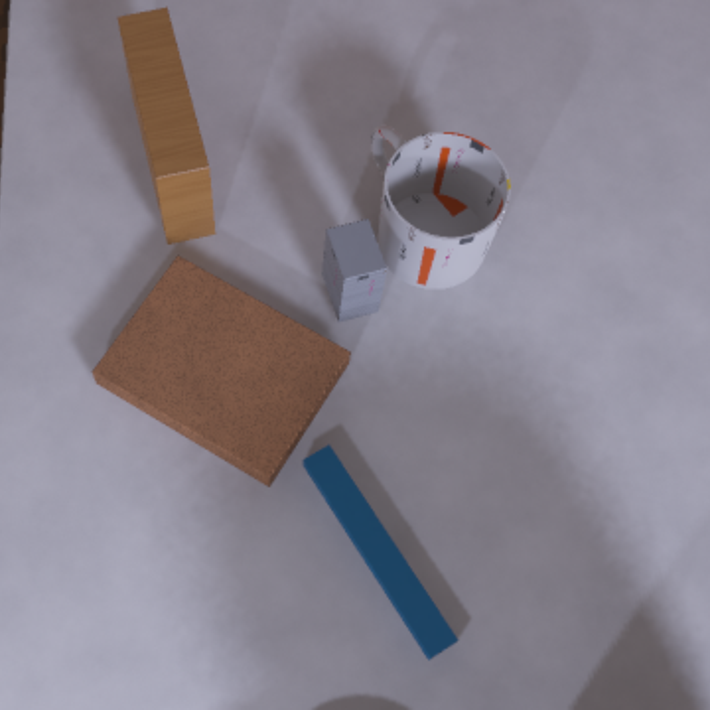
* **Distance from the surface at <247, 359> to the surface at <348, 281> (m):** 0.099 m
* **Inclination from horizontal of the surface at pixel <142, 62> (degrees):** 0°
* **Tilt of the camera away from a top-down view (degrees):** 24°
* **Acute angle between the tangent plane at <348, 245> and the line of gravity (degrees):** 90°
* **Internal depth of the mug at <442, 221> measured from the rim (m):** 0.082 m
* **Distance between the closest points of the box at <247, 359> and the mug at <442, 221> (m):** 0.087 m
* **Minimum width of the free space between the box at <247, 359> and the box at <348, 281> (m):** 0.027 m
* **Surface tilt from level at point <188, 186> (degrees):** 90°
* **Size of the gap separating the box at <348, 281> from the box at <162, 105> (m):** 0.096 m
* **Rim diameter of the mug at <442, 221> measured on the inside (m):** 0.092 m
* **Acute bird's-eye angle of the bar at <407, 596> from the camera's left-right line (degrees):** 57°
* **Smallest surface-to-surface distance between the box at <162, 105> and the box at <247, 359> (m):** 0.025 m
